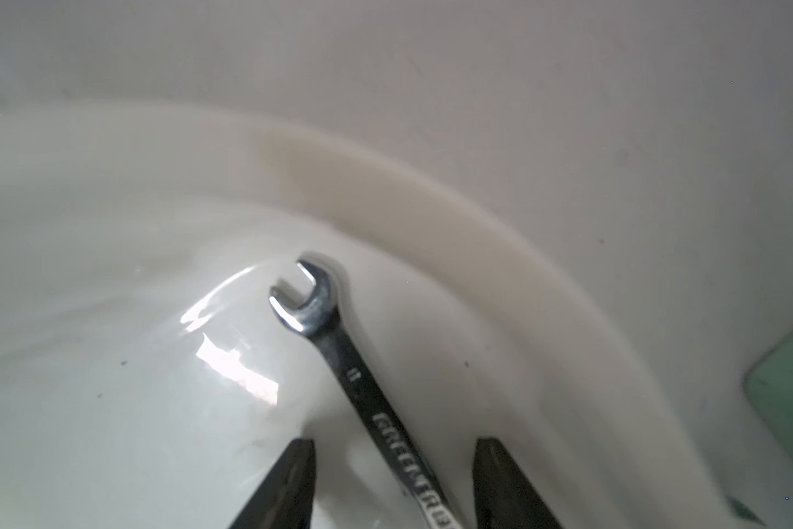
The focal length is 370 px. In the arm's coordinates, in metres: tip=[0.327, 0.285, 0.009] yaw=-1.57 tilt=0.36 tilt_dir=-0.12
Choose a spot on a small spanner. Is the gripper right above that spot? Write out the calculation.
Small spanner: at (311, 317)
Where the gripper would land: (386, 460)
Error right in the picture ≈ -0.019 m
Error up in the picture ≈ 0.036 m
Picture right, in the arm's axes = (cos(yaw), sin(yaw)) = (cos(-1.57), sin(-1.57)) = (0.001, -1.000)
Picture up, in the arm's axes = (-sin(yaw), cos(yaw)) = (1.000, 0.001)
Move = error right × picture right + error up × picture up = -0.019 × (0.001, -1.000) + 0.036 × (1.000, 0.001) = (0.036, 0.019) m
Target = tip + move = (0.327, 0.285) + (0.036, 0.019) = (0.363, 0.304) m
Distance to move = √(0.036² + 0.019²) = 0.041 m
Lined up (within 0.02 m)? 0.041 ≥ 0.02, so no
